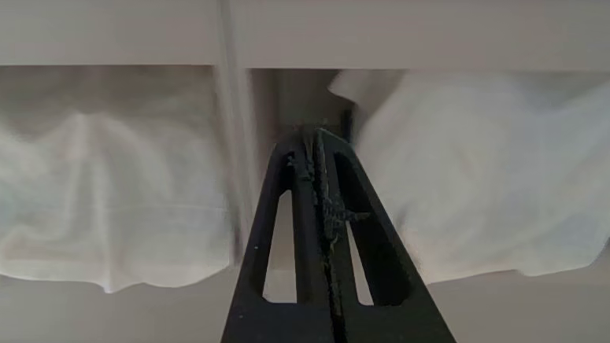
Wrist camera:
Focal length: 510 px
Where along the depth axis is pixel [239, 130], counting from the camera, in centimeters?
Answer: About 58.8cm
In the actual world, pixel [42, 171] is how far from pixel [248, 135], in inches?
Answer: About 14.8in
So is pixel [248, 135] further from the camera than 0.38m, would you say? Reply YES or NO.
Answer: YES
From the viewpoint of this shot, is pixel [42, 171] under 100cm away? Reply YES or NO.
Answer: YES
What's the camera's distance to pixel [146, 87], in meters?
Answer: About 0.769m
